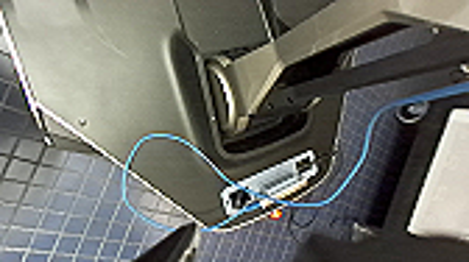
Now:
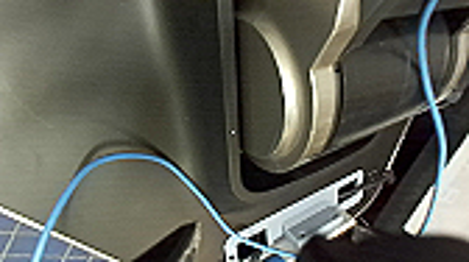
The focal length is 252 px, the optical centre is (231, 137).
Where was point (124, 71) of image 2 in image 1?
[161, 95]
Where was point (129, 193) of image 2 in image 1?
[166, 154]
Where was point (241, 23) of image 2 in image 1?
[208, 68]
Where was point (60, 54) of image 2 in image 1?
[136, 90]
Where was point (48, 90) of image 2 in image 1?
[131, 104]
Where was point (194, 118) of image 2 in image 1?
[194, 114]
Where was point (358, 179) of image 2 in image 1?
[310, 157]
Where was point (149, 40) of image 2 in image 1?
[171, 81]
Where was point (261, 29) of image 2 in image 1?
[214, 68]
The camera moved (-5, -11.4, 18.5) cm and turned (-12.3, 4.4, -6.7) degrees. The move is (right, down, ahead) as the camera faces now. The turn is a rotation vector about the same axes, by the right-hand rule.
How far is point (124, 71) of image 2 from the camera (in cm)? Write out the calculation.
Match in image 1: (161, 95)
Lens distortion: small
Without the rotation = (161, 95) rotated by (12.3, -4.4, 6.7) degrees = (143, 25)
Shift in y = 25 - 71 = -46 px
Pixels from centre = 25 - 137 = -112 px
Depth = (focal length × move down - pixels from centre × move ahead) / shift = (252 × (-11.4) - (-112) × 18.5) / (-46) = (-2872.8 - (-2072)) / (-46) = -800.8 / (-46) = 17.4 cm
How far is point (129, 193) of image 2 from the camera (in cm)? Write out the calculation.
Match in image 1: (166, 154)
Lens distortion: small
Without the rotation = (166, 154) rotated by (12.3, -4.4, 6.7) degrees = (146, 90)
Shift in y = 90 - 193 = -103 px
Pixels from centre = 90 - 137 = -47 px
Depth = (focal length × move down - pixels from centre × move ahead) / shift = (252 × (-11.4) - (-47) × 18.5) / (-103) = (-2872.8 - (-869.5)) / (-103) = -2003.3 / (-103) = 19.4 cm
